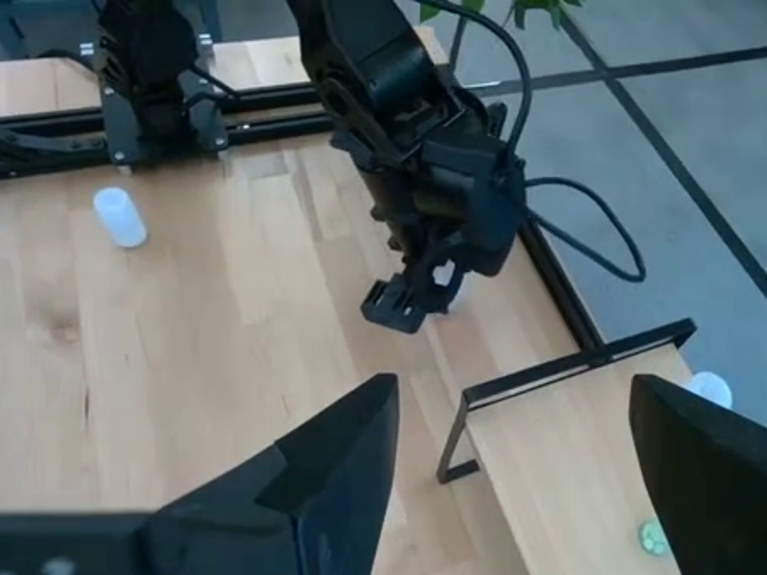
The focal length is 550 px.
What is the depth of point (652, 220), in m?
1.917
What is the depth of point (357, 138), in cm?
38.1
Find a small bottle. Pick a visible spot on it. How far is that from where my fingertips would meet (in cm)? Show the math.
Where the fingertips would meet: at (512, 397), depth: about 10.9 cm
Small bottle: at (118, 215), depth: about 54.5 cm
Ahead = object depth - fingertip depth = 54.5 - 10.9 = 43.6 cm
Right of the fingertips: about -34.9 cm
Down from the fingertips: about -10.7 cm
Distance = sqrt(ahead^2 + right^2 + down^2) = sqrt(43.6^2 + (-34.9)^2 + (-10.7)^2) = 56.9 cm
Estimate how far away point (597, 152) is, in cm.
204.7
